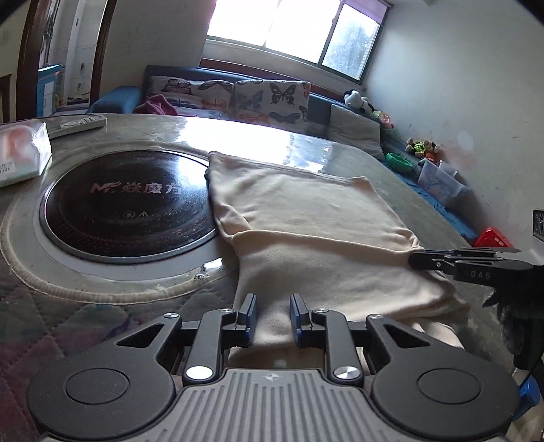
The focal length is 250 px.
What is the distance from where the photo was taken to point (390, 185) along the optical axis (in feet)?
1.814

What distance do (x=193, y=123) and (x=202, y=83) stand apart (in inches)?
53.25

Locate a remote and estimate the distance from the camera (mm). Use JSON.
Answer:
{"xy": [77, 125], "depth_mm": 339}

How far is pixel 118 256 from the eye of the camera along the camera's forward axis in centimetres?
19.0

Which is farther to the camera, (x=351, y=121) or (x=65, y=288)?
(x=351, y=121)

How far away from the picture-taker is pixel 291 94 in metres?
1.772

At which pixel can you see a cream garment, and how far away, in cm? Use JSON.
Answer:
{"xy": [306, 224], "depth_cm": 29.3}

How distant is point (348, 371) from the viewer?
63 millimetres

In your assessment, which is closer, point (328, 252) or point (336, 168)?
point (328, 252)

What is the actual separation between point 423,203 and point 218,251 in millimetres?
530

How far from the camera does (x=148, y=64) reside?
4.599 ft

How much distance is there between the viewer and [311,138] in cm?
67.1

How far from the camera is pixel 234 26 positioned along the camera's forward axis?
194.7cm

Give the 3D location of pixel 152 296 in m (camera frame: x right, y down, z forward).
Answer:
(-0.089, 0.042, 0.168)

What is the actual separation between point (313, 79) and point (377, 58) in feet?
3.297

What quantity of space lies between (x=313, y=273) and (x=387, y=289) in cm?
7.6

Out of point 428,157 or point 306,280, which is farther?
point 428,157

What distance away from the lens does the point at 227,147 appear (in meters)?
0.439

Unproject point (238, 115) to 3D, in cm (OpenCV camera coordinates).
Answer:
(-26.2, -91.8, 170.7)

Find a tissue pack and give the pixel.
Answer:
(20,153)

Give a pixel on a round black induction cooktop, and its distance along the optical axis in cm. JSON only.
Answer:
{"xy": [129, 204], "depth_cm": 24.6}
